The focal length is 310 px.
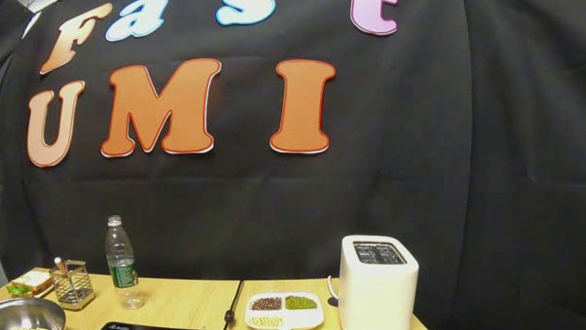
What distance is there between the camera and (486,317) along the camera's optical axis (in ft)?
2.260

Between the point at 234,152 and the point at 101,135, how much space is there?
44.8 cm

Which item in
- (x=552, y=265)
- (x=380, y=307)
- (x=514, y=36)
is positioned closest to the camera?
(x=380, y=307)

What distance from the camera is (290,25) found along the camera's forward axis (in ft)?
2.964

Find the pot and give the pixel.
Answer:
(20, 324)

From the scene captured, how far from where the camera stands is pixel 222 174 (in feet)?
2.800

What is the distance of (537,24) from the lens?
0.685 meters

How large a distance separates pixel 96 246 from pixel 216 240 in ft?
1.385

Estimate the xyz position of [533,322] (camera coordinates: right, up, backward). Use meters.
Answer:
(0.653, -0.471, -0.537)

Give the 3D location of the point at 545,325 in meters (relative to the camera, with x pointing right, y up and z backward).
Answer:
(0.668, -0.464, -0.496)

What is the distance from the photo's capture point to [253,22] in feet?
2.943

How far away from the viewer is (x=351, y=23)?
0.920 meters

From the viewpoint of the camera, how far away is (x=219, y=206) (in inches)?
33.48

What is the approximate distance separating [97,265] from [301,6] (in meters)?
1.148

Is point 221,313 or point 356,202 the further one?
point 356,202

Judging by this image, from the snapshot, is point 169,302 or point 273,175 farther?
point 273,175

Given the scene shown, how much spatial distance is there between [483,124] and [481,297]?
2.105ft

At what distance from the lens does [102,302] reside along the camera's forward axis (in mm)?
577
